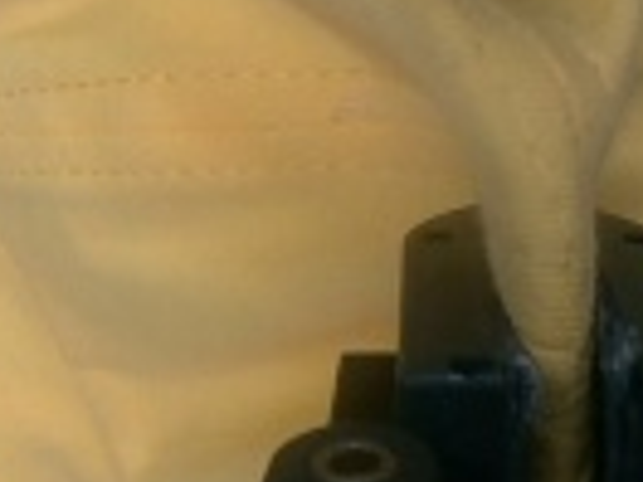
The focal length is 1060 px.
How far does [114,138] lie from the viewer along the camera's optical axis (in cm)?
14.0

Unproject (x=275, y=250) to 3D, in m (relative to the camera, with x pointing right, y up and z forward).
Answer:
(-0.005, -0.001, 0.136)

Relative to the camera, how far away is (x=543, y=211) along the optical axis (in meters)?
0.089

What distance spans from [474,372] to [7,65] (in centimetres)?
9.6

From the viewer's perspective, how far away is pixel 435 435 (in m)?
0.079

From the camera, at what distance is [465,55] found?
0.091 metres

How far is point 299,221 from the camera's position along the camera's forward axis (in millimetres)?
134

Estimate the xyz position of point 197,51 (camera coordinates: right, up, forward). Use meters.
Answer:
(-0.015, 0.024, 0.134)

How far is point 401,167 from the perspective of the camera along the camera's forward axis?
12.7 cm

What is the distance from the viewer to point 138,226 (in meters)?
0.142

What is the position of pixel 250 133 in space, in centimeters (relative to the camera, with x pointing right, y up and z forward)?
(-0.8, 1.3, 13.3)

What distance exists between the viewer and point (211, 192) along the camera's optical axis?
136 millimetres

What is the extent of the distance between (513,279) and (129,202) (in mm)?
66

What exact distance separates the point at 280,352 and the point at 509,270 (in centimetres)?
5.5

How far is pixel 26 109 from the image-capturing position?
14.8 cm

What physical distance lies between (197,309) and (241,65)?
0.033m
